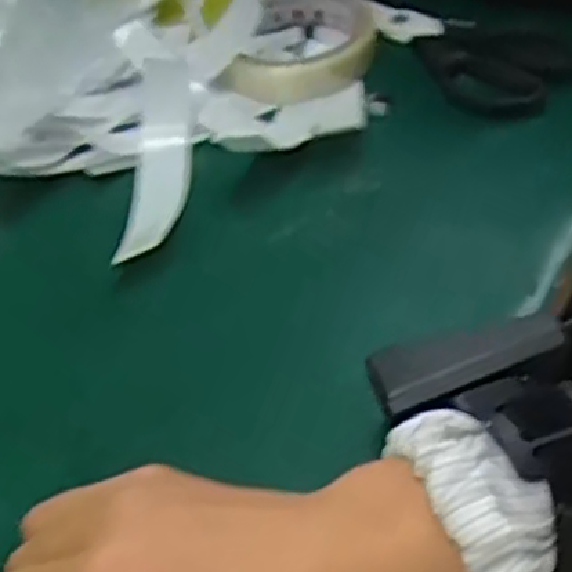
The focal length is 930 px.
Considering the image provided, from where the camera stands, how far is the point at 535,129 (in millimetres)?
500

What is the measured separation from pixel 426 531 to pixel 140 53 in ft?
1.170

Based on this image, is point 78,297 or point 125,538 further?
point 78,297

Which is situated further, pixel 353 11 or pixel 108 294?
pixel 353 11

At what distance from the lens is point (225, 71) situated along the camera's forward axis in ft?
1.746

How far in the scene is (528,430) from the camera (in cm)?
28.0

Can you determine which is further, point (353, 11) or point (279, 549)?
point (353, 11)

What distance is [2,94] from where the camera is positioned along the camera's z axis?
478 millimetres

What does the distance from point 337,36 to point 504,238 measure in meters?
0.196

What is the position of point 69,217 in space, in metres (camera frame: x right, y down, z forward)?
(-0.110, -0.035, 0.487)

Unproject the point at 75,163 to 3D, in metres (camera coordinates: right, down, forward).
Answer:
(-0.108, -0.062, 0.488)

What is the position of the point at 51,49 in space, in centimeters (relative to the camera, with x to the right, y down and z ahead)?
(-12.1, -12.2, 49.5)

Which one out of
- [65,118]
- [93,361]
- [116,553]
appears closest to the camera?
[116,553]

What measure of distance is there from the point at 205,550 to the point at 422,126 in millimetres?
307

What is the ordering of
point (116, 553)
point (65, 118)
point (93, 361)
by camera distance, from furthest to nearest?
1. point (65, 118)
2. point (93, 361)
3. point (116, 553)

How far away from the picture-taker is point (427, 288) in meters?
0.425

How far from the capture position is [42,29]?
49.7cm

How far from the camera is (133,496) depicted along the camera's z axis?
0.271 meters

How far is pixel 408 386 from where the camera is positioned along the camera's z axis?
325mm

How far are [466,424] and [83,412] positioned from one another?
216 mm

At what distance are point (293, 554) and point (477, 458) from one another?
0.062 m

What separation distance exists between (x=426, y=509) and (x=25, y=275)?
27.7cm

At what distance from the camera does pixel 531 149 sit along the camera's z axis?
488mm
